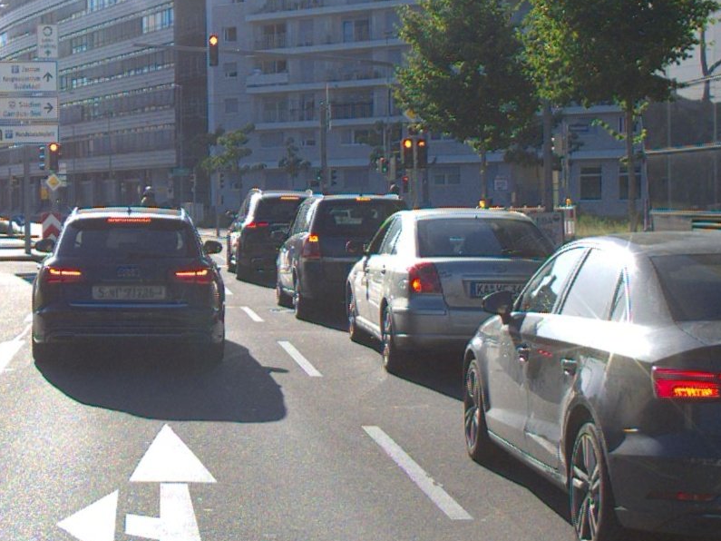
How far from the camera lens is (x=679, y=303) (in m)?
6.34

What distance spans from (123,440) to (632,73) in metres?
15.0

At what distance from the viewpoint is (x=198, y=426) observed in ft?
32.2

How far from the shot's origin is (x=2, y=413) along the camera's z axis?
10.1m

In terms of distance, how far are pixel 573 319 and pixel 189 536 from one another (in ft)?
6.90

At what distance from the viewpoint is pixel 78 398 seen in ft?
36.2

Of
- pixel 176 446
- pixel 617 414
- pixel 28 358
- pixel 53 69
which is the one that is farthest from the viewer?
pixel 53 69

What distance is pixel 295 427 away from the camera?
9.98 metres

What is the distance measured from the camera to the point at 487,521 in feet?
23.7

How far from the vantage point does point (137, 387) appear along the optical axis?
11.8m

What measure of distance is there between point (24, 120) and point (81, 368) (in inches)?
1059

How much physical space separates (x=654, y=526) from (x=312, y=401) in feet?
16.2

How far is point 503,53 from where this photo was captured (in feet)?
104

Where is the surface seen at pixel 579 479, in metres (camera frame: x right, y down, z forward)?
(1.00, 0.91, 6.97)

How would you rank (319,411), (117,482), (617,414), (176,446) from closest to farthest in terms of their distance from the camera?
(617,414) → (117,482) → (176,446) → (319,411)

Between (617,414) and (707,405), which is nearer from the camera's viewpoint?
(707,405)

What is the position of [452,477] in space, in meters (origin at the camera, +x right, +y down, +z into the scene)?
(0.50, 1.10, 8.38)

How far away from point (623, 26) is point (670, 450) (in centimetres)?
1700

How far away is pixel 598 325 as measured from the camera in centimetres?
717

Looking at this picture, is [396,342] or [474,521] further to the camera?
[396,342]

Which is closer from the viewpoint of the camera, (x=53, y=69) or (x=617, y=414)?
(x=617, y=414)

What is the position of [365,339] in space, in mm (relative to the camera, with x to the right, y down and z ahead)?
(54, 703, 16052)

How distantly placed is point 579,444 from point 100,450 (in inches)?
124
